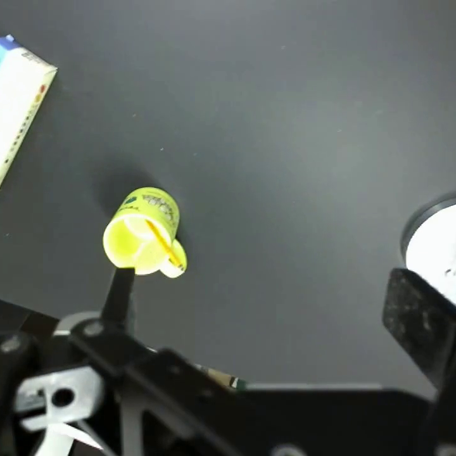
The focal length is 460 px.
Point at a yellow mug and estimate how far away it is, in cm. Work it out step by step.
Location: (133, 249)
Opposite edges: (144, 187), (144, 274)
Size in pixels = 274 − 187 = 87 px
True size ≈ 11.9 cm
Distance = focal length × true size ÷ size in pixels = 460 × 11.9 ÷ 87 = 62.9 cm
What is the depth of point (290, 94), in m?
0.57
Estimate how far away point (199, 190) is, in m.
0.64
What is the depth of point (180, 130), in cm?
60.7
